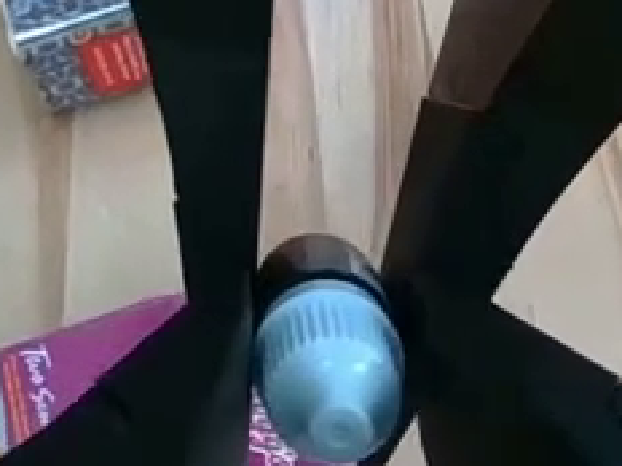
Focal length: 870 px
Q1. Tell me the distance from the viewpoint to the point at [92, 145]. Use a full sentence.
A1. The camera is separated from the point at [92, 145] by 12.0 inches.

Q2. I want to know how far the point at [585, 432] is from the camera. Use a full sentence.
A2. The camera sees the point at [585, 432] at a depth of 2.7 inches.

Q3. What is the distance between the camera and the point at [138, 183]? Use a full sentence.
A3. Along the camera's viewing axis, the point at [138, 183] is 11.7 inches out.

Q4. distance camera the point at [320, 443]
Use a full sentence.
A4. Along the camera's viewing axis, the point at [320, 443] is 3.9 inches out.

